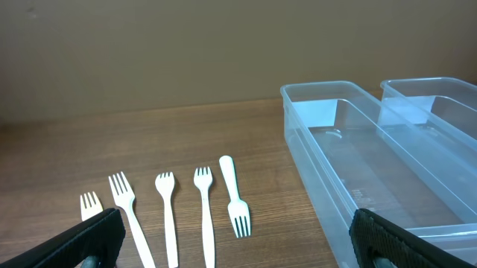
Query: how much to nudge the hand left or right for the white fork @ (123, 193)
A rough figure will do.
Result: Left by 17 cm.
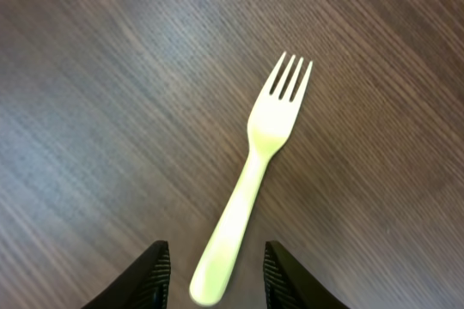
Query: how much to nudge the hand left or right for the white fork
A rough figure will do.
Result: Right by 3 cm.
